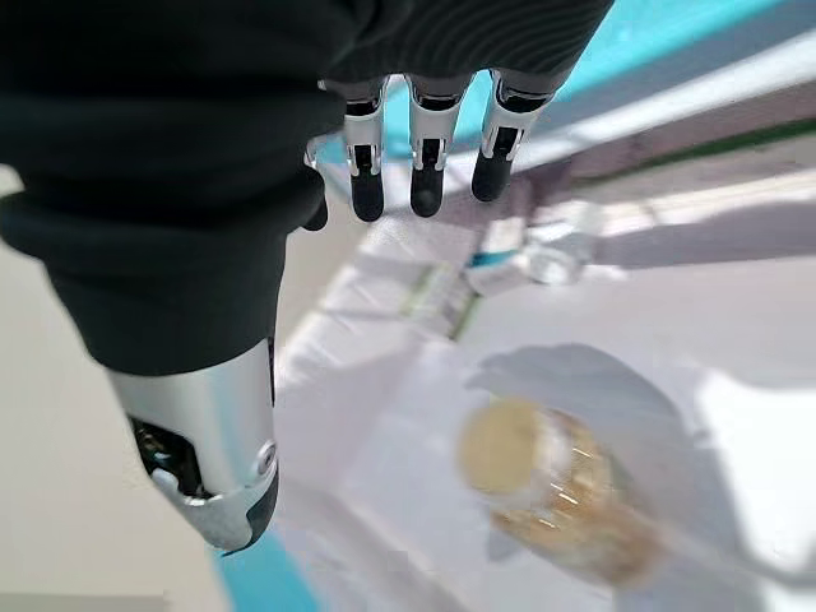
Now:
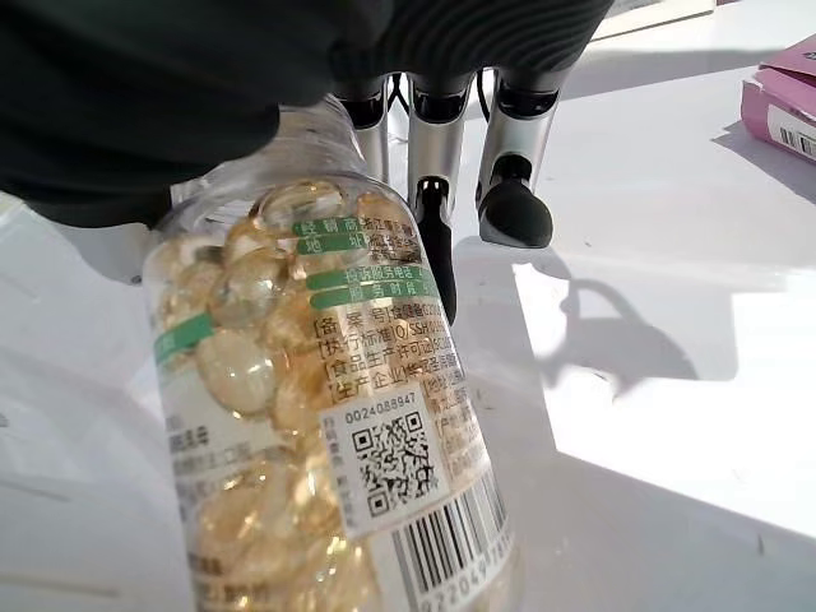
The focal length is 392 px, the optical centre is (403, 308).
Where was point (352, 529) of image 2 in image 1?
out of view
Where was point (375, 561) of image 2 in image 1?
out of view
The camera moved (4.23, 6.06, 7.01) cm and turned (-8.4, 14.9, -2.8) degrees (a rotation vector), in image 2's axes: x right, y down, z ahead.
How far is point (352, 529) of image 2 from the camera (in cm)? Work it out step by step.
In image 1: out of view, so can't triangulate
Depth ≈ 6.6 cm
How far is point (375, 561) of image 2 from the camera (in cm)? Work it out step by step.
In image 1: out of view, so can't triangulate
Depth ≈ 6.6 cm
